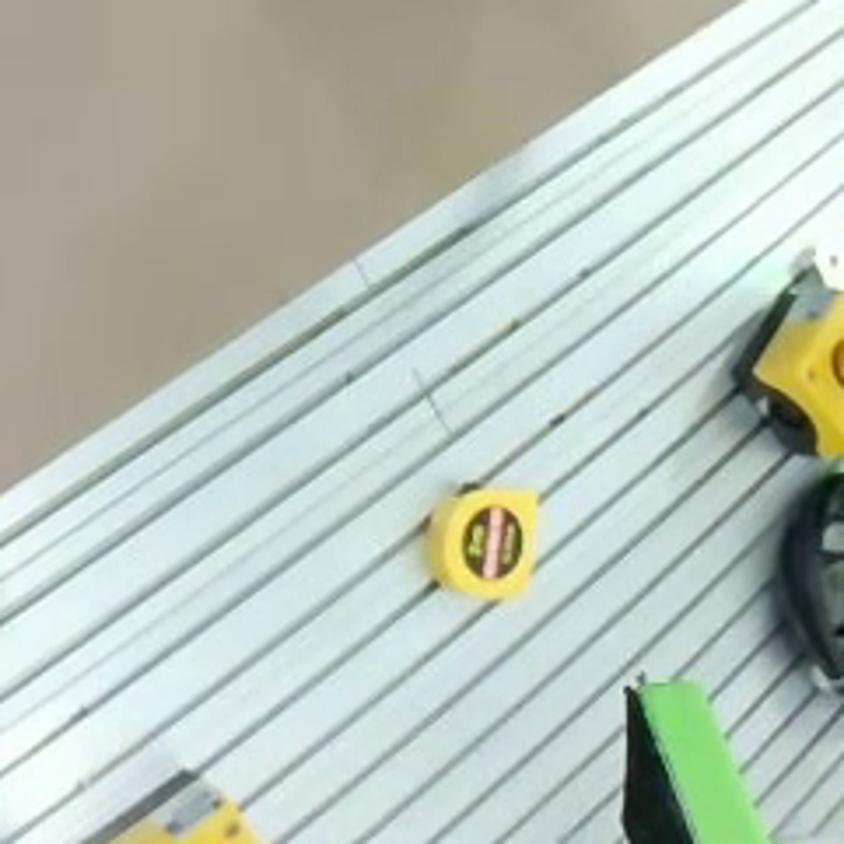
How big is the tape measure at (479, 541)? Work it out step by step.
Real size ≈ 5.7 cm
Edges: (479, 488), (479, 597)
Size in the image = 597 - 488 = 109 px
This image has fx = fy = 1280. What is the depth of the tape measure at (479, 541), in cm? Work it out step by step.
Depth = focal length × real size / size in the image = 1280 × 5.7 / 109 = 66.9 cm
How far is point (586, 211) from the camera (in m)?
0.716
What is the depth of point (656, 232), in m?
0.737
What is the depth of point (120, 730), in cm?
59.9
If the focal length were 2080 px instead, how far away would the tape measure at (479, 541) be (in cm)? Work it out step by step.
Depth = focal length × real size / size in the image = 2080 × 5.7 / 109 = 108.8 cm
